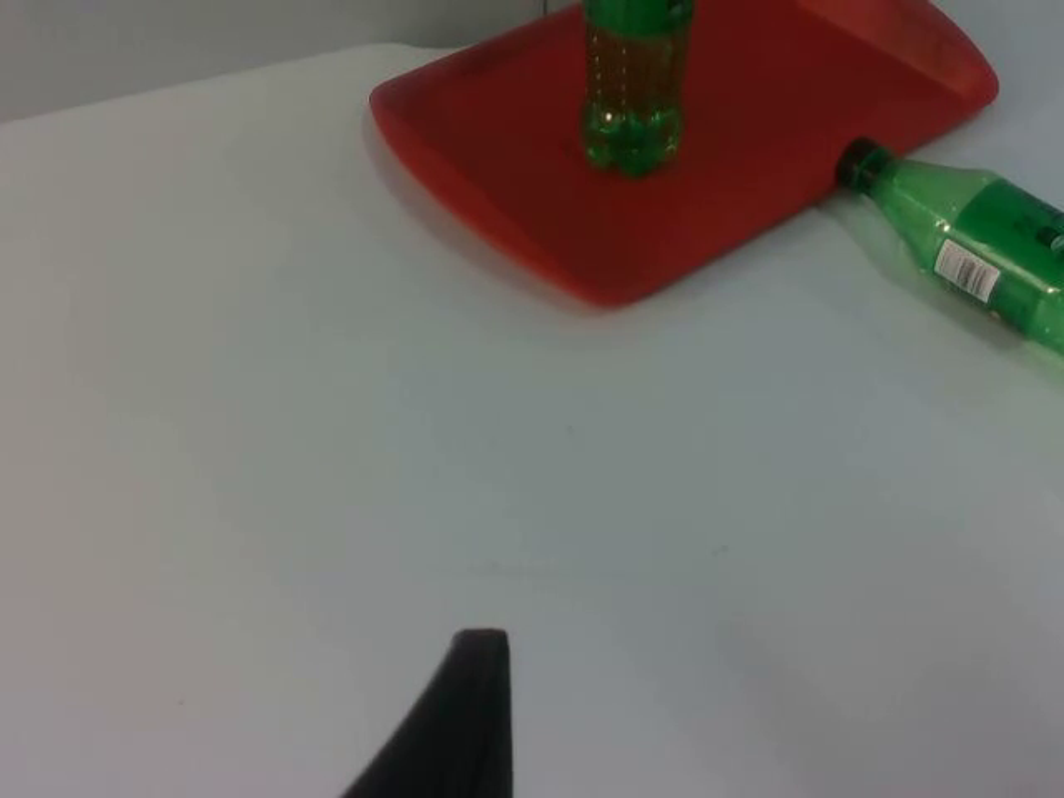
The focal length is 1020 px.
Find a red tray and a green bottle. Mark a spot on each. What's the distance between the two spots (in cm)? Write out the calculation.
Red tray: pixel (792, 78), depth ≈ 70.3 cm
Green bottle: pixel (988, 240), depth ≈ 52.5 cm
Gap across the image ≈ 15.2 cm
Depth gap = 70.3 - 52.5 = 17.8 cm
Distance = sqrt(gap across the image^2 + depth gap^2) = sqrt(15.2^2 + 17.8^2) = 23.4 cm
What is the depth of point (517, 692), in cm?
42.1
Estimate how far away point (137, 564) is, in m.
0.461
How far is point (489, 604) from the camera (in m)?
0.447
